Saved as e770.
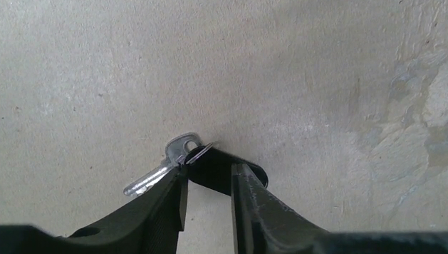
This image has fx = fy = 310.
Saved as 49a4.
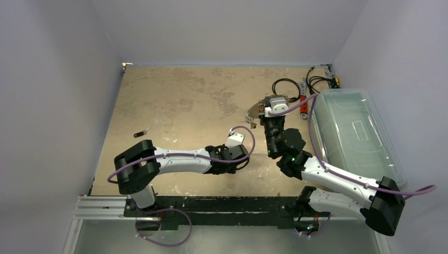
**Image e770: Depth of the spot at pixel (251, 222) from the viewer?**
That's 84 mm.

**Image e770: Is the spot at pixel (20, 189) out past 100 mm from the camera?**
yes

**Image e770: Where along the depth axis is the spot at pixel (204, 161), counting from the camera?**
The depth is 167 mm.

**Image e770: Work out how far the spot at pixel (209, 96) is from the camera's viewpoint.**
I'd estimate 160 mm.

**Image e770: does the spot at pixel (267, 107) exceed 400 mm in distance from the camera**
no

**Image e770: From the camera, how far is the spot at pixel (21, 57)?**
153 mm, roughly.

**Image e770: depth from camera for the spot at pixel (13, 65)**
154 mm from the camera.

